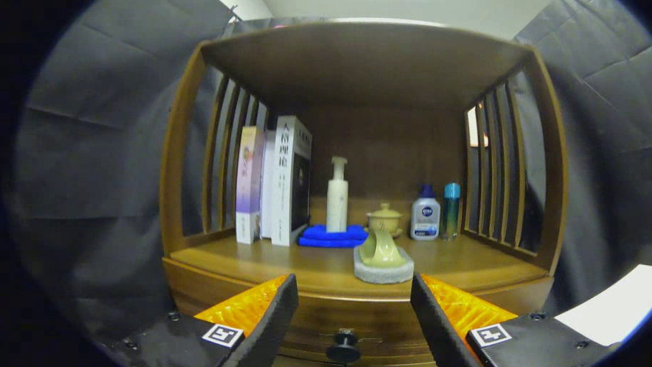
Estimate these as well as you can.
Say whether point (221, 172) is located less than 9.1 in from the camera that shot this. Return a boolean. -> false
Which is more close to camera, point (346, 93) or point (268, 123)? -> point (346, 93)
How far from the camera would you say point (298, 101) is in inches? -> 22.9 in
